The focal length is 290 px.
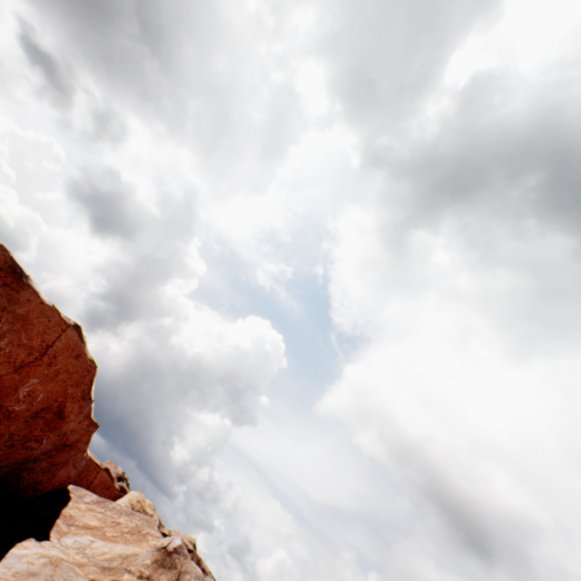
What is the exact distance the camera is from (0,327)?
43.0 feet

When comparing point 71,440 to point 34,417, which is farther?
point 71,440

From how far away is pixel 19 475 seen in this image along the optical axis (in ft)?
69.7

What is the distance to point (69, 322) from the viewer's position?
53.8 ft

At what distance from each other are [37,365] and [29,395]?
6.75 feet

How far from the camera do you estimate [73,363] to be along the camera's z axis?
1747cm

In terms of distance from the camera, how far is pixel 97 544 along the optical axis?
20.2m

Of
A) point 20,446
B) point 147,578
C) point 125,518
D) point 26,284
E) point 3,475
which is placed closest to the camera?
point 26,284

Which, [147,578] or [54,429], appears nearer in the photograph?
[147,578]

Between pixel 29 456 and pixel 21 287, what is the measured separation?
14.8 metres

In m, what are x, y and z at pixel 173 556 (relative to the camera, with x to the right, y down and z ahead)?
(-7.69, 17.56, 19.14)

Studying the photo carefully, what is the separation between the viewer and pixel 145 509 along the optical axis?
1619 inches

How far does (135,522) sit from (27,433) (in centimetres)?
1369

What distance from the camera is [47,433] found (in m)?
19.5

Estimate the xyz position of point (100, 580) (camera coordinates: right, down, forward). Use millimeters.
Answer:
(-10255, 15640, 15664)

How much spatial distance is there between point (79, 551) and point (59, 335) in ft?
47.9

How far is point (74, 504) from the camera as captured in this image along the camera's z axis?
2472 cm

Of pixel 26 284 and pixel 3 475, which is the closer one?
pixel 26 284

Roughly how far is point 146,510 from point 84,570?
98.4ft

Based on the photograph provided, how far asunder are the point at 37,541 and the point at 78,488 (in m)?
14.6

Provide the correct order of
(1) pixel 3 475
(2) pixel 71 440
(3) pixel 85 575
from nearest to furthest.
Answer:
(3) pixel 85 575
(1) pixel 3 475
(2) pixel 71 440

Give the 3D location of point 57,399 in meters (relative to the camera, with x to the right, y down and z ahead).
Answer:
(-14.69, 6.90, 18.33)

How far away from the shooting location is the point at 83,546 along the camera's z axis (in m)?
19.3
